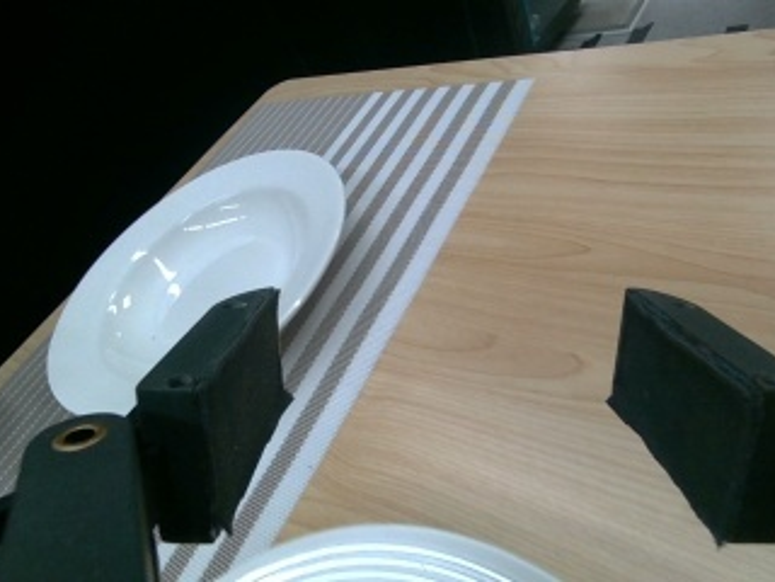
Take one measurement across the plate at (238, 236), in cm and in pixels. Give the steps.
Real span ~ 20.9 cm
Edge pixels: (50, 358), (343, 193)
Span in the image = sqrt((343 - 50)**2 + (358 - 193)**2) = 336 px
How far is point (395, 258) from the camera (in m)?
0.308
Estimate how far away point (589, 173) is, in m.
0.289
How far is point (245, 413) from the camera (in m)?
0.083
